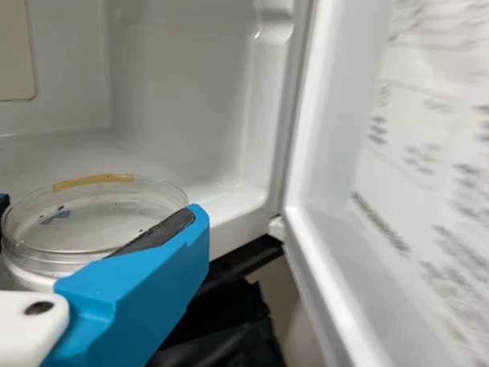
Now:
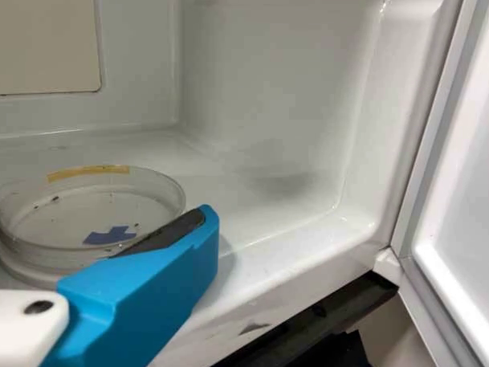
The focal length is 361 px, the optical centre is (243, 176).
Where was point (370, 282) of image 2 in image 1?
[264, 242]
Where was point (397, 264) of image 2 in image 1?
[283, 226]
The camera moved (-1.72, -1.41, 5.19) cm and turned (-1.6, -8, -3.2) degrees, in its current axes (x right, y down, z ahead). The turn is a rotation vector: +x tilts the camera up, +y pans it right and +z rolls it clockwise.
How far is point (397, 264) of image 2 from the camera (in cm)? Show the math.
Same point in image 1: (283, 226)
Lens distortion: small
Without the rotation = (283, 226) rotated by (1.6, 8, 3.2) degrees = (332, 221)
Shift in x = 332 - 397 = -65 px
Pixels from centre = 332 - 243 = 89 px
Depth = (focal length * move right - pixels from centre * move ahead) / shift = (361 * (-1.72) - 89 * 5.19) / (-65) = (-620.92 - 461.91) / (-65) = -1082.83 / (-65) = 16.7 cm
